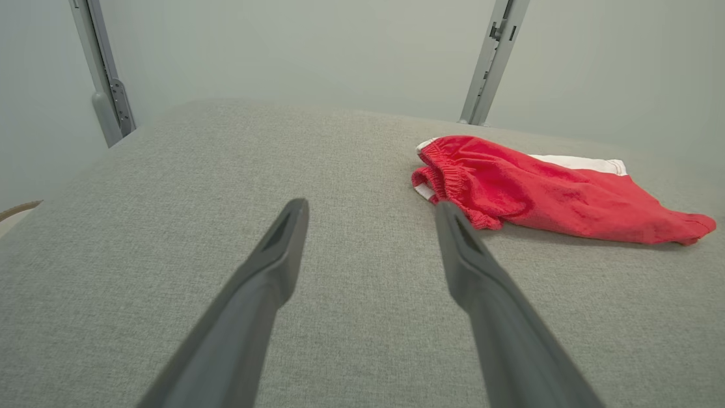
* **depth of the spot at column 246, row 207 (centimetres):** 30
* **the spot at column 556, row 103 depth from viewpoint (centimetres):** 88
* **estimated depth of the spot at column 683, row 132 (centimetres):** 92
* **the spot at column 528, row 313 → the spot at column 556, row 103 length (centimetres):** 101
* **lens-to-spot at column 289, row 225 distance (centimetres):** 9
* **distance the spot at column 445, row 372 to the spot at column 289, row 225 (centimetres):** 18
